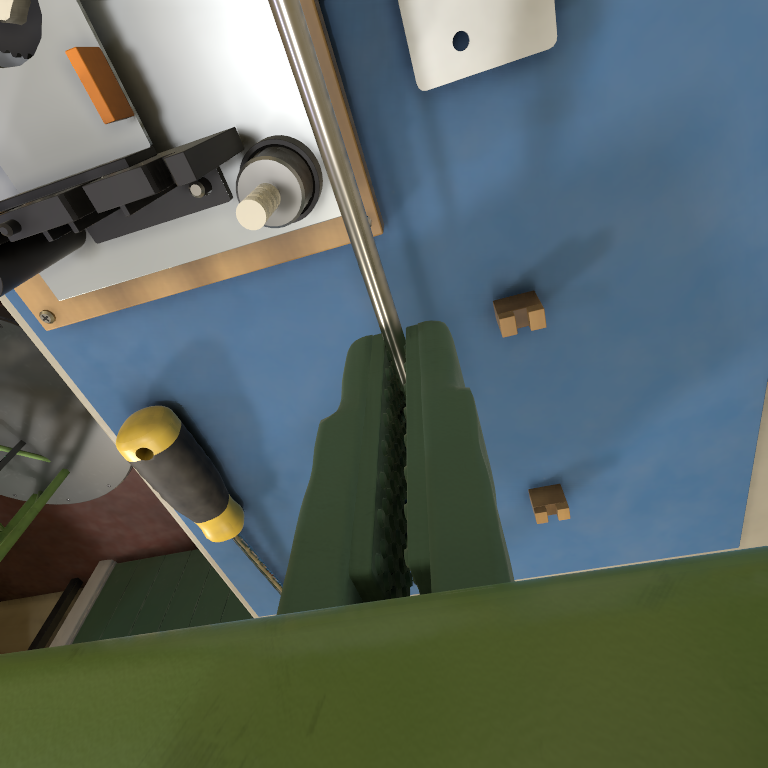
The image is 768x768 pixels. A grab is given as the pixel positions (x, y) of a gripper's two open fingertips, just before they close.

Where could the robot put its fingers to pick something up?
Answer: [[114, 427], [228, 451]]

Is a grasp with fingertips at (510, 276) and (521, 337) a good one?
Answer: Yes

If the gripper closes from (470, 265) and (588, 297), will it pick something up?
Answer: No

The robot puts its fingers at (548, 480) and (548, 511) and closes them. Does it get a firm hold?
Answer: Yes

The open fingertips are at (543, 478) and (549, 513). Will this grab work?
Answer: Yes

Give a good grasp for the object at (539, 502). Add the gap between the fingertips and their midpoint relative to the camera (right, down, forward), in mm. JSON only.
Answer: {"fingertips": [[535, 472], [556, 519]], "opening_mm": 46, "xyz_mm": [102, 71, 306]}

